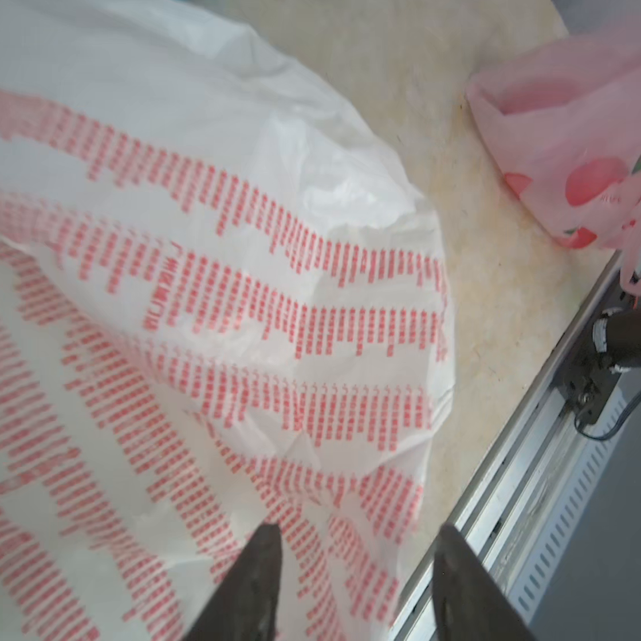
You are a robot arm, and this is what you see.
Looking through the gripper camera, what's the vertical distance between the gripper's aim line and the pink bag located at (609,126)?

7.5 cm up.

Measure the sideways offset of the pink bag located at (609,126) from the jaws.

22.0 cm to the right.

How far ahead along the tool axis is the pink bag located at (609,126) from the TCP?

~28.8 cm.

